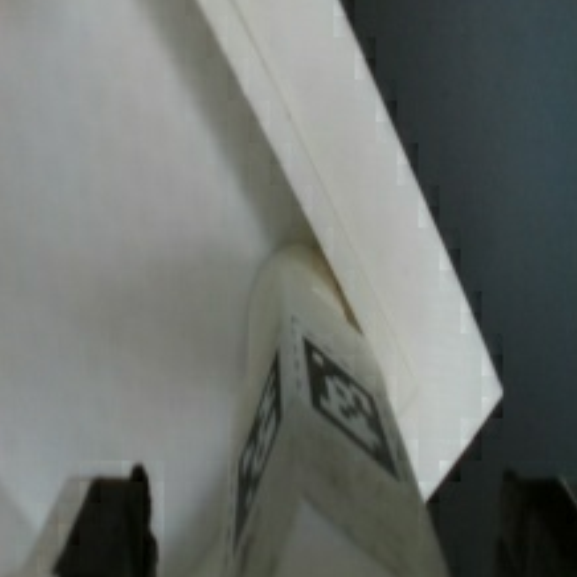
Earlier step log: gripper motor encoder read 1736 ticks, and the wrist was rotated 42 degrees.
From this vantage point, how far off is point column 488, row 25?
about 139 mm

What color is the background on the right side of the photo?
The background on the right is a dark blue-grey.

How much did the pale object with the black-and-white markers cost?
The photo can't show what it cost, so I can't tell.

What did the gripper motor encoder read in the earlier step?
1736 ticks

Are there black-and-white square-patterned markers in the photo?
Yes, black-and-white patterned markers are visible.

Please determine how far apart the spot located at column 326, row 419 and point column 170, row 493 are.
about 102 mm

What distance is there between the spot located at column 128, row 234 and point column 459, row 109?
about 115 mm

